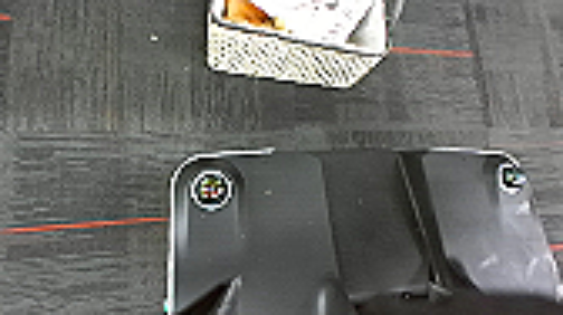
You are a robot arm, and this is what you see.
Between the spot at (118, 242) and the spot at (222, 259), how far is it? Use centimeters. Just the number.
33.5
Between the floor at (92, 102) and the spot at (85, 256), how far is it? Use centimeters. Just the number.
32.4
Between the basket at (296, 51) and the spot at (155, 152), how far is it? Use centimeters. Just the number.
38.1
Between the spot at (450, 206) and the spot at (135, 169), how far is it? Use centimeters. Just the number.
62.5
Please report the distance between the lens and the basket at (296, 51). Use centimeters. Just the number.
65.3
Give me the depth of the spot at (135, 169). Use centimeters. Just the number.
65.0
